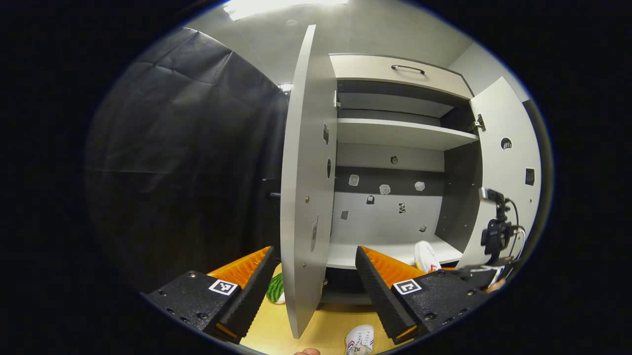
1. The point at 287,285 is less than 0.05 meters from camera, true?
no
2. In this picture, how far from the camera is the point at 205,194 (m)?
about 0.470 meters
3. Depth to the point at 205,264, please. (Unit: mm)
about 417 millimeters
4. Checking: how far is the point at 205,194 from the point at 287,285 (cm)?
about 50.3 centimeters
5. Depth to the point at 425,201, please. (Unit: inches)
about 20.0 inches
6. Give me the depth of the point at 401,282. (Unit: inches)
about 2.6 inches
